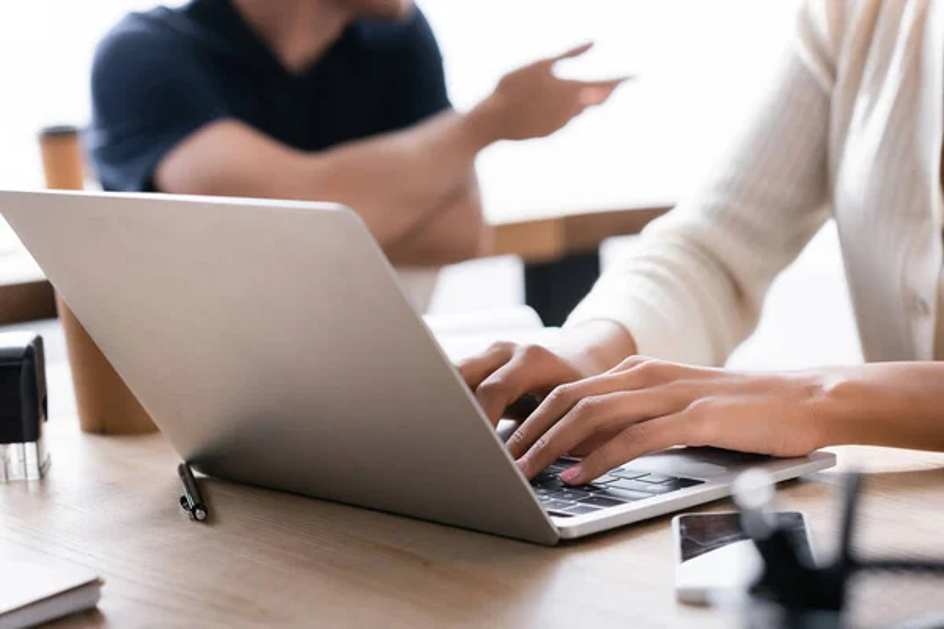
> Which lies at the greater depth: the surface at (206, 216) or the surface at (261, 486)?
The surface at (261, 486)
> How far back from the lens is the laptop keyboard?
953 millimetres
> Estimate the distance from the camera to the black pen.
1006 millimetres
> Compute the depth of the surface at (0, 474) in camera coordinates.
1094 millimetres
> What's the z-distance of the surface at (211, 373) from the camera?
972 millimetres
